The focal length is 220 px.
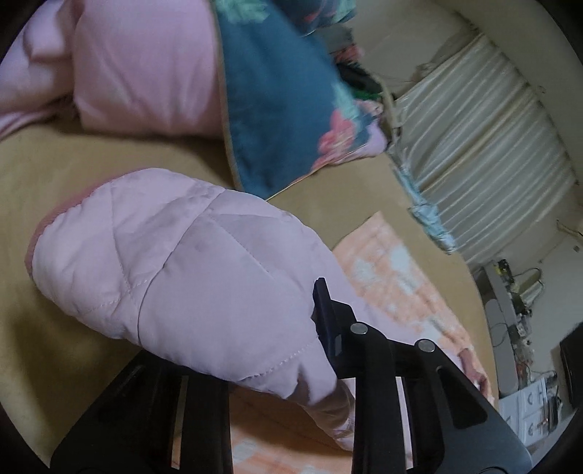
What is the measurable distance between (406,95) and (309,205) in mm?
2381

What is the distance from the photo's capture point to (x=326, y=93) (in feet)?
0.993

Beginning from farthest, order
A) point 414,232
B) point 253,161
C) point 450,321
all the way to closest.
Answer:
point 414,232, point 450,321, point 253,161

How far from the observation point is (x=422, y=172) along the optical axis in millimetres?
2148

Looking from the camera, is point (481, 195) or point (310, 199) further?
point (481, 195)

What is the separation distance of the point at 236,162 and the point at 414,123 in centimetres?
247.8

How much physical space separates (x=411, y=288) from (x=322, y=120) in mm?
375

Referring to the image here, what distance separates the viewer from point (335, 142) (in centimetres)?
34.6

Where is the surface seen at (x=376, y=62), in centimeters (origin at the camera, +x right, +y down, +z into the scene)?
(98.4, -196.1, 190.4)

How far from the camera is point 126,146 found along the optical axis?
0.199 meters

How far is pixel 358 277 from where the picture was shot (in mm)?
333

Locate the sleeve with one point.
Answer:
(175, 262)

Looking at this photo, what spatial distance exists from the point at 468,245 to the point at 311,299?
9.693 feet

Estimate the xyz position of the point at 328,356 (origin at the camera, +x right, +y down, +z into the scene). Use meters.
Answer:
(0.013, 0.045, 0.071)

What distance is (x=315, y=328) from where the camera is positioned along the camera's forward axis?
83mm

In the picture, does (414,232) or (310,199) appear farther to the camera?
(414,232)

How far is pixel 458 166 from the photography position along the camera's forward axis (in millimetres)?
1900

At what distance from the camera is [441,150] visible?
1931 mm
